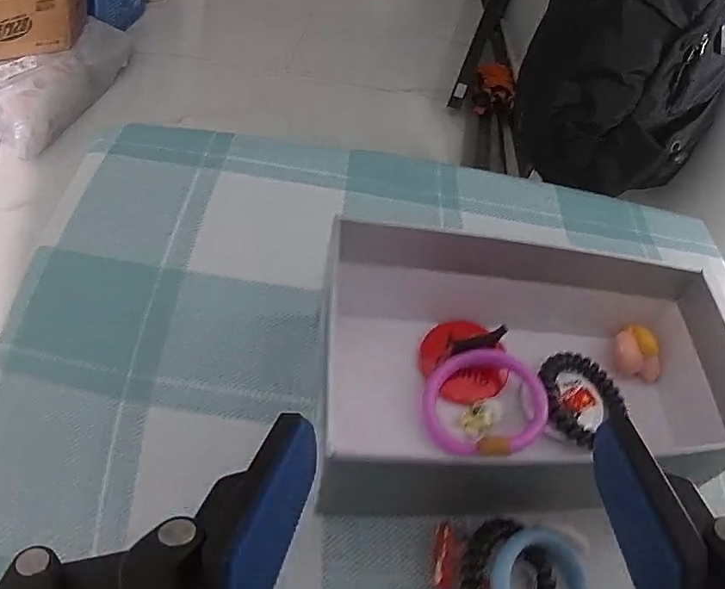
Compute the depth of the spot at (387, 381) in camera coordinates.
roughly 227 mm
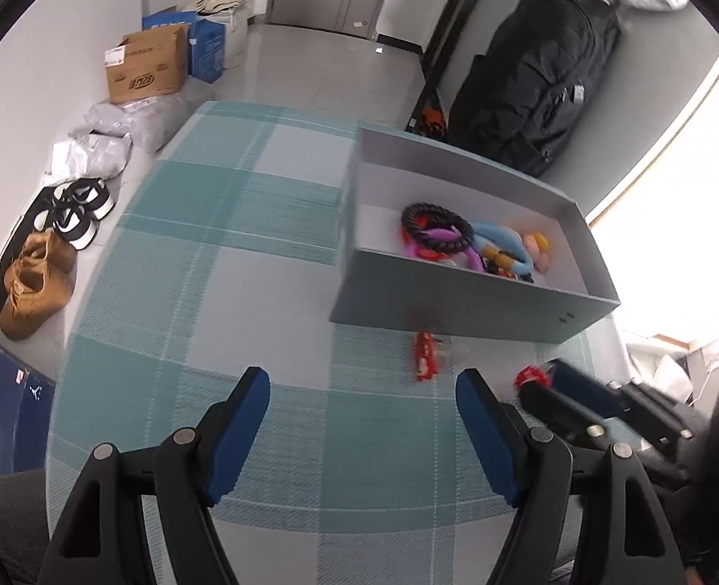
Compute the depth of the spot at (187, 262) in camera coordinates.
roughly 156 mm
